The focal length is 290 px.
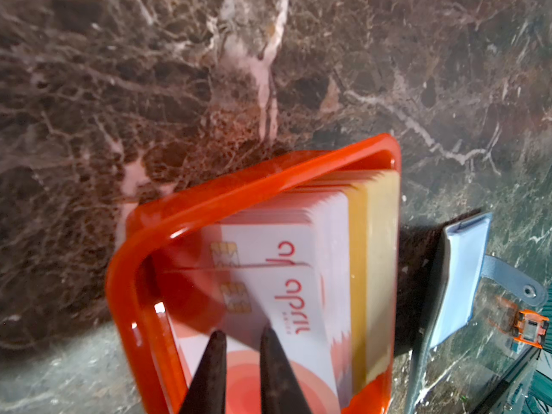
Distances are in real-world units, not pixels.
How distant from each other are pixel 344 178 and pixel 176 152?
0.057 m

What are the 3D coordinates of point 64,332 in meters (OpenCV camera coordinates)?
(-0.068, 0.038, 0.088)

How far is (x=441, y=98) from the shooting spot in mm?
192

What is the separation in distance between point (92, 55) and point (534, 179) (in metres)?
0.446

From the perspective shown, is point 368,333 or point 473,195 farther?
point 473,195

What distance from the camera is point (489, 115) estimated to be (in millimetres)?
244

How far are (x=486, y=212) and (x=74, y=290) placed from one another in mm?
315

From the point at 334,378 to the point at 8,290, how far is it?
0.350ft

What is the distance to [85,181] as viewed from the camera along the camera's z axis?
0.079 meters

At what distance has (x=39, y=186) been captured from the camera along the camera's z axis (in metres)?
0.072

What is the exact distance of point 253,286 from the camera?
3.57 inches

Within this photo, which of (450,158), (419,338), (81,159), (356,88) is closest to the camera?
(81,159)

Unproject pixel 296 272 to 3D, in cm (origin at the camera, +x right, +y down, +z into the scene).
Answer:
(0.5, 1.8, 8.8)

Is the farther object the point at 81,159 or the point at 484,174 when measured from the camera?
the point at 484,174

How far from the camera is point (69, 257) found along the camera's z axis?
3.24 inches

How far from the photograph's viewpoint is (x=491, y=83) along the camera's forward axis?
232 millimetres

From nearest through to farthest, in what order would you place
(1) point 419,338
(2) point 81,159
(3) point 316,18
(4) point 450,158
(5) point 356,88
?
(2) point 81,159 < (3) point 316,18 < (5) point 356,88 < (4) point 450,158 < (1) point 419,338

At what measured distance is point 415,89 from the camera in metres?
0.173

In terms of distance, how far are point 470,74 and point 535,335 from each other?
417 millimetres

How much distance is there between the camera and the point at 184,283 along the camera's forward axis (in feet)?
0.311

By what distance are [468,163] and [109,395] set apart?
0.270 metres

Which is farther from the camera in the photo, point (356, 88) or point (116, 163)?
point (356, 88)

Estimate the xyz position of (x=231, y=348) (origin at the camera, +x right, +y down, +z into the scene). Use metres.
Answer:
(-0.016, 0.045, 0.101)
